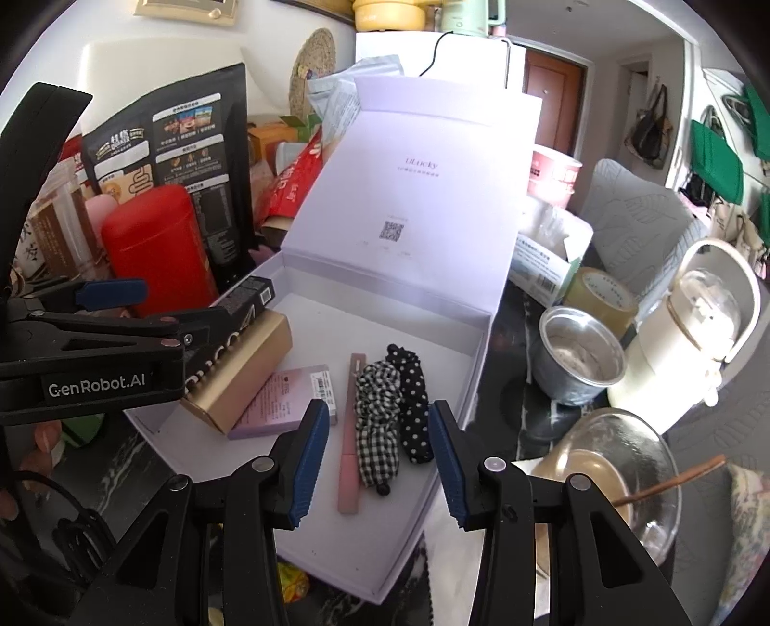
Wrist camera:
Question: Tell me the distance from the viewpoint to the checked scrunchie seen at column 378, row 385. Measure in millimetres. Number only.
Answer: 202

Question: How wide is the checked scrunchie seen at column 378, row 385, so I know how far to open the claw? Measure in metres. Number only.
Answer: 0.028

